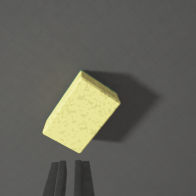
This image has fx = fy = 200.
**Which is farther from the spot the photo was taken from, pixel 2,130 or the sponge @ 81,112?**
pixel 2,130

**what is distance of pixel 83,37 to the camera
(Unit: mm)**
about 242 millimetres

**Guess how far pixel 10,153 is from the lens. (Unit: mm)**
about 298 millimetres

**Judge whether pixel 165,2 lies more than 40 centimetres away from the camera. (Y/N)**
N

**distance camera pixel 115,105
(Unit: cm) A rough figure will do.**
about 24 centimetres

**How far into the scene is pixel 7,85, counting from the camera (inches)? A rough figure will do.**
about 10 inches

